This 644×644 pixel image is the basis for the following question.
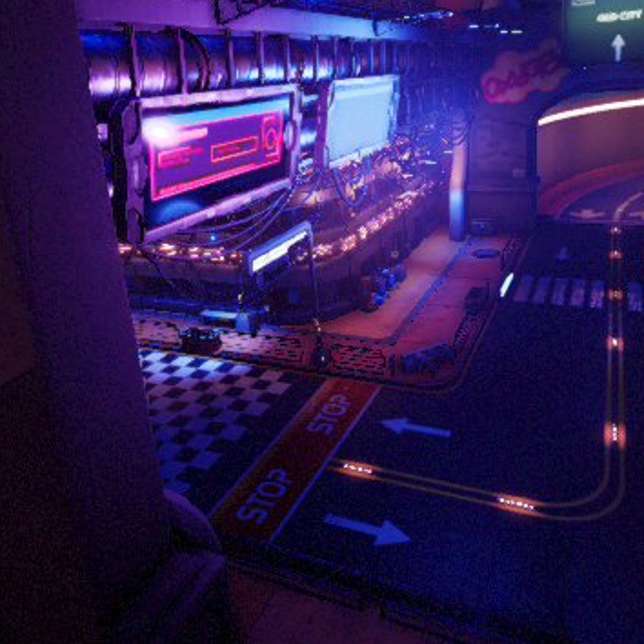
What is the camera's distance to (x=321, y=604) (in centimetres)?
1723

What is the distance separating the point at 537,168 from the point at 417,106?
1065 inches

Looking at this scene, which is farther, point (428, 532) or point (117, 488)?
point (428, 532)

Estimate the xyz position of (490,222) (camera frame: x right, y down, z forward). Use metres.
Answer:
(13.81, -8.24, 46.04)

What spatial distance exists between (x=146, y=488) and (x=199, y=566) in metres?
2.40

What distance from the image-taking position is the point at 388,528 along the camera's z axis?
1966cm

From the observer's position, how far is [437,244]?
4582 centimetres

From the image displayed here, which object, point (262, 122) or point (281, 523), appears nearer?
point (262, 122)

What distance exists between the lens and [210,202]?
14535mm

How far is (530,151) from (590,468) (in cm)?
3300

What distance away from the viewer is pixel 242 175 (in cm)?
1548

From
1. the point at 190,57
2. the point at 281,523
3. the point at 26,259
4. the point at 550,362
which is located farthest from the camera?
the point at 550,362

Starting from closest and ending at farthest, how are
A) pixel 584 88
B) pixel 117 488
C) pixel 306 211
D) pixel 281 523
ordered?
pixel 117 488
pixel 281 523
pixel 306 211
pixel 584 88

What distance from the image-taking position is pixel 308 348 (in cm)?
3132

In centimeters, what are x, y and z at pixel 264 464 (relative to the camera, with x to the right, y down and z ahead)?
(-206, 511, 2325)

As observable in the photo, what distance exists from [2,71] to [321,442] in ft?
60.9

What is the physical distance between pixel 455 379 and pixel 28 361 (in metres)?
21.9

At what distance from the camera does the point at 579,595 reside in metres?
16.7

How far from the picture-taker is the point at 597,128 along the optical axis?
61431mm

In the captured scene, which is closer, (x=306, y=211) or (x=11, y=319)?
(x=11, y=319)

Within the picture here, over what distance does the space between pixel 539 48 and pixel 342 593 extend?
39.8m

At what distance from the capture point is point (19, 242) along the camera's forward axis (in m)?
8.77

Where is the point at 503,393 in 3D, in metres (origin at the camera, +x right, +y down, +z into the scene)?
(7.96, 2.93, 25.83)
